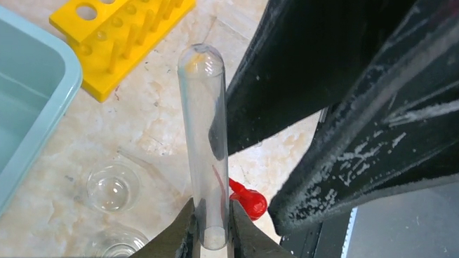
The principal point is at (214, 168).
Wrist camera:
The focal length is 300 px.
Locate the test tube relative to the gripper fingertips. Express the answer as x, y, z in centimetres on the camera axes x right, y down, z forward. (-0.3, -4.3, -7.4)
